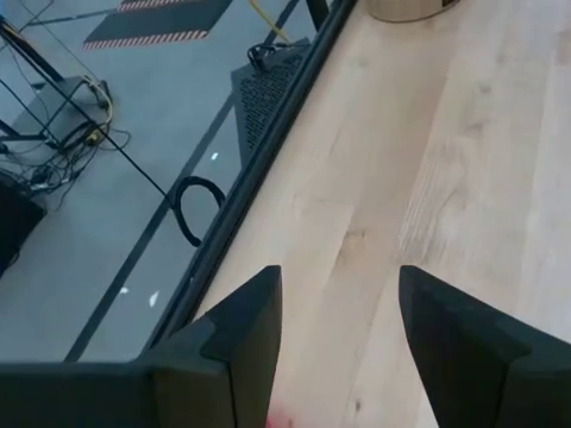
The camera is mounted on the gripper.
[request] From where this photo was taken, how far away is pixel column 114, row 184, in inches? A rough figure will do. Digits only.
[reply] 81
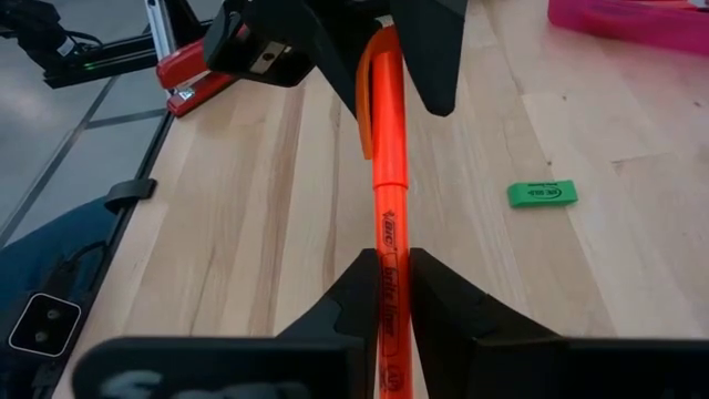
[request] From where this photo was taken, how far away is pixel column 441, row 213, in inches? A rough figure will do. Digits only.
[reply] 12
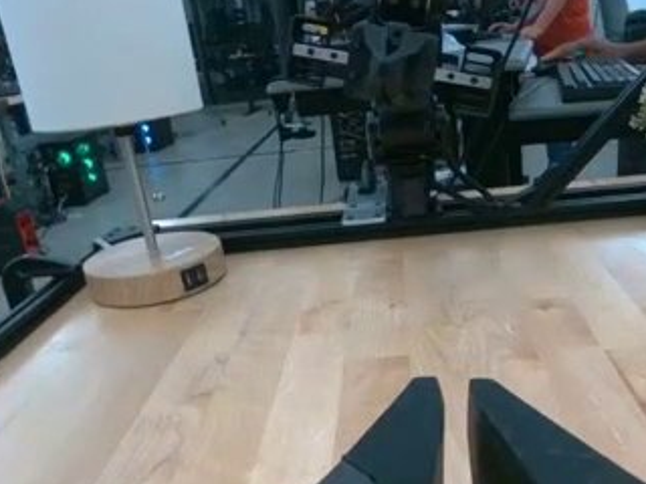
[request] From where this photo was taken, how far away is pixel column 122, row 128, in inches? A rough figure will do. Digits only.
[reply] 25
